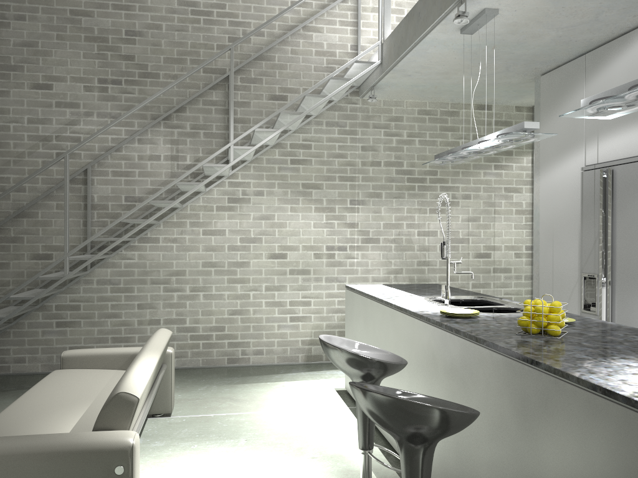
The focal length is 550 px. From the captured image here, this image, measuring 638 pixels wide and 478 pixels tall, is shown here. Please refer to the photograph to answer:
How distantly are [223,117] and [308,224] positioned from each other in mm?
1488

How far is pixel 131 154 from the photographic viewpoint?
583cm

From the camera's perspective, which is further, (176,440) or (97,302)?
(97,302)

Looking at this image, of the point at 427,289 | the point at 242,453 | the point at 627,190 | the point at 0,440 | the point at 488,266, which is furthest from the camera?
the point at 488,266

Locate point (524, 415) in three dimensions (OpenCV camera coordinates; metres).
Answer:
(0.78, 0.67, 2.10)

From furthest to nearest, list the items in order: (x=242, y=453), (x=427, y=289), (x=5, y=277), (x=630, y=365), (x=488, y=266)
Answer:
(x=488, y=266) → (x=5, y=277) → (x=427, y=289) → (x=242, y=453) → (x=630, y=365)

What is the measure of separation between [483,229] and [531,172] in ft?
3.01

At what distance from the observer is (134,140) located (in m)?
5.84

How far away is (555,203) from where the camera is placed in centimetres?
509

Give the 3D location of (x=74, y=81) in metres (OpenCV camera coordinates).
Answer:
(-2.53, -1.64, 5.73)

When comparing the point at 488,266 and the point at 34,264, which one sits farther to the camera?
the point at 488,266

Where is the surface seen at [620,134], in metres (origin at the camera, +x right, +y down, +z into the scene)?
(2.33, -0.81, 4.27)

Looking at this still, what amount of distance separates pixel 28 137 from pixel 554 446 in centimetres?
560

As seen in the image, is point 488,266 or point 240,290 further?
point 488,266

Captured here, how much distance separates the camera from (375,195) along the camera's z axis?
20.7 ft

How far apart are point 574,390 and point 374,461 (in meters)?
2.00

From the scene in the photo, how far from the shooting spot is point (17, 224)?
564 centimetres

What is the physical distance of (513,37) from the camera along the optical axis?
4337 mm

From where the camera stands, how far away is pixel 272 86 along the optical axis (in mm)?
6084

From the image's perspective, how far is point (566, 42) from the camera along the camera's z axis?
4459 mm

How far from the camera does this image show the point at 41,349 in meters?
5.69

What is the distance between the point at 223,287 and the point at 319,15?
3.17 metres

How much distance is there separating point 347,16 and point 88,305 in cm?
424
